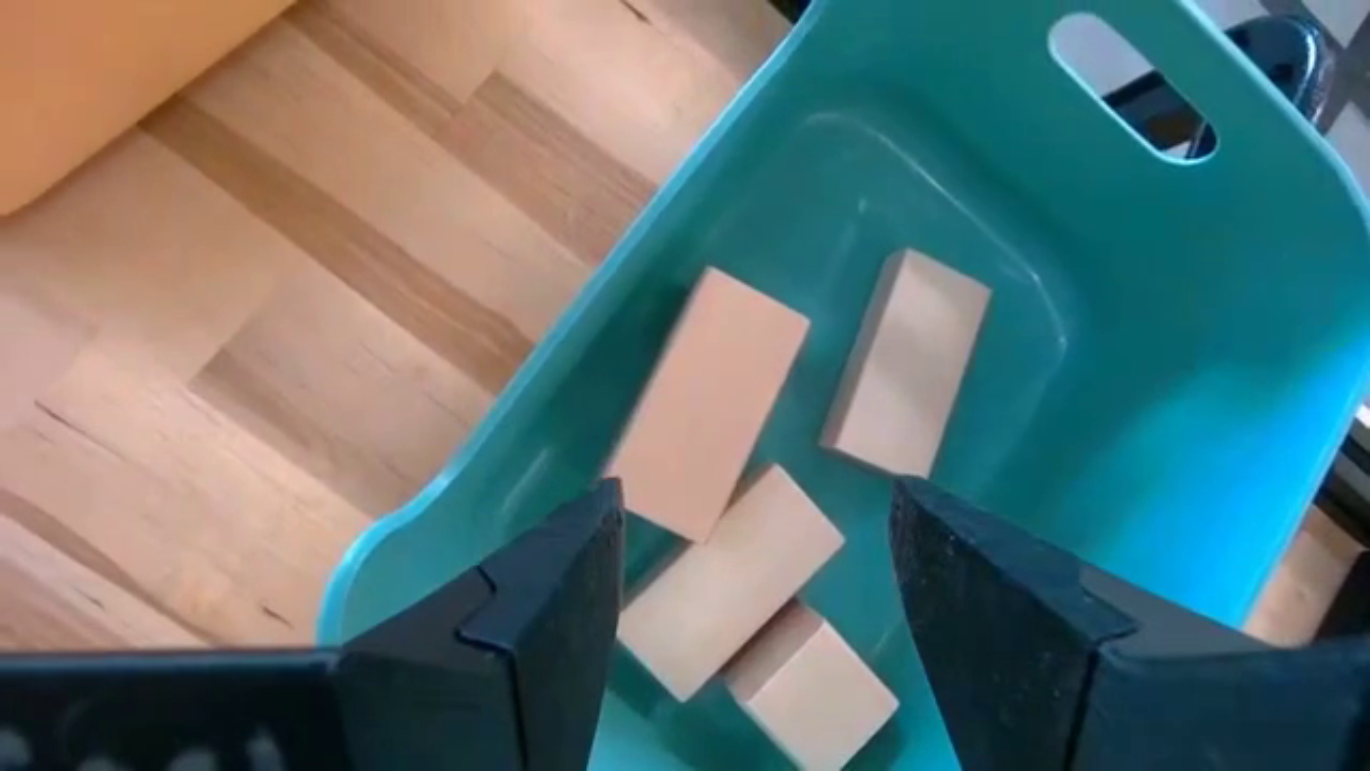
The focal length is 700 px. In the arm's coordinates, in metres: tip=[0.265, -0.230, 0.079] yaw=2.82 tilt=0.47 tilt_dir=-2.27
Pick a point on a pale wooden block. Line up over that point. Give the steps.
Pale wooden block: at (724, 585)
Spot straight below the gripper: (697, 482)
Gap right in the picture ≈ 0.009 m
Gap up in the picture ≈ -0.027 m
Picture right, in the arm's axes = (cos(yaw), sin(yaw)) = (cos(2.82), sin(2.82)) = (-0.949, 0.316)
Picture up, in the arm's axes = (-sin(yaw), cos(yaw)) = (-0.316, -0.949)
Move = gap right × picture right + gap up × picture up = 0.009 × (-0.949, 0.316) + (-0.027) × (-0.316, -0.949) = (0.000, 0.028) m
Target = tip + move = (0.265, -0.230) + (0.000, 0.028) = (0.265, -0.202) m
Length of the move = √(0.000² + 0.028²) = 0.028 m
Lined up before moving (within 0.02 m)? 0.028 ≥ 0.02, so no
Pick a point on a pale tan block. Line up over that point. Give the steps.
Pale tan block: at (692, 431)
Spot straight below the gripper: (697, 482)
Gap right in the picture ≈ -0.002 m
Gap up in the picture ≈ 0.012 m
Picture right, in the arm's axes = (cos(yaw), sin(yaw)) = (cos(2.82), sin(2.82)) = (-0.949, 0.316)
Picture up, in the arm's axes = (-sin(yaw), cos(yaw)) = (-0.316, -0.949)
Move = gap right × picture right + gap up × picture up = -0.002 × (-0.949, 0.316) + 0.012 × (-0.316, -0.949) = (-0.002, -0.012) m
Target = tip + move = (0.265, -0.230) + (-0.002, -0.012) = (0.263, -0.242) m
Length of the move = √((-0.002)² + (-0.012)²) = 0.012 m
Lined up before moving (within 0.02 m)? 0.012 < 0.02, so yes
